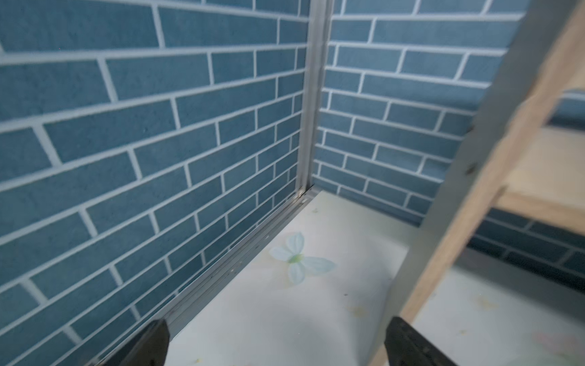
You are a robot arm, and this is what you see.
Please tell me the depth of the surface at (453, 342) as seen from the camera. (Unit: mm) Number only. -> 313
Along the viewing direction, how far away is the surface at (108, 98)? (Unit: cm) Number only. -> 20.9
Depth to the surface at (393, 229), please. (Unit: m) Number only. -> 0.488
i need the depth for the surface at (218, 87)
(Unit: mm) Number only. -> 319
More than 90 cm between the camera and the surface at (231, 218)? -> nope
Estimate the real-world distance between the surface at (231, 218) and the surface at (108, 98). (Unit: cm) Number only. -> 28.3
